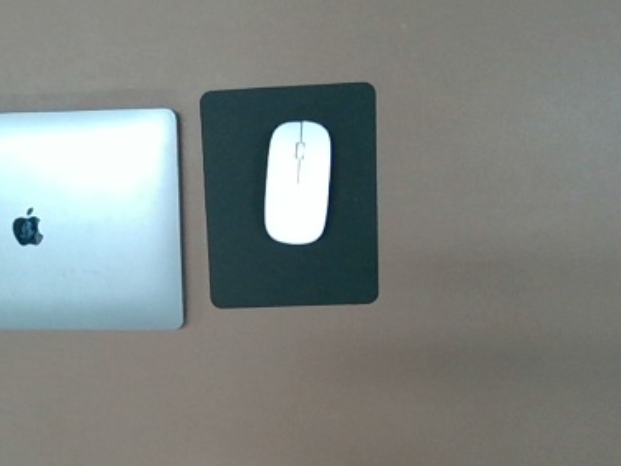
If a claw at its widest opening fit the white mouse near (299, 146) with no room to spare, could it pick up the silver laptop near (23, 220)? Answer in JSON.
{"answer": "no"}
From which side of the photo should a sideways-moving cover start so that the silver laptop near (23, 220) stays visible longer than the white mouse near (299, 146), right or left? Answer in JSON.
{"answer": "right"}
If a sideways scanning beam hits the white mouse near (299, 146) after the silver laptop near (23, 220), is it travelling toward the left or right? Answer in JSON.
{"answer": "right"}
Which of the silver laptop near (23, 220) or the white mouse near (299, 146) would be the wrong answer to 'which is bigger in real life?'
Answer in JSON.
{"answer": "the white mouse"}
